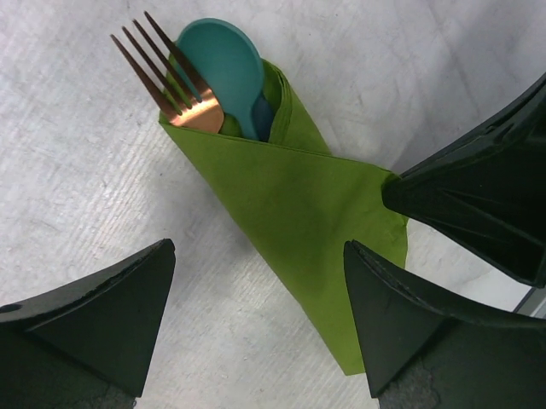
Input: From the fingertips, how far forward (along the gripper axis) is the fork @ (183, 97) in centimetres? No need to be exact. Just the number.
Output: 6
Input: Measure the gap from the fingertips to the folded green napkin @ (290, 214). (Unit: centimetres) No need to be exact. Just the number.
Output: 3
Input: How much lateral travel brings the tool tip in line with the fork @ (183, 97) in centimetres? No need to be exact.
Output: left by 4
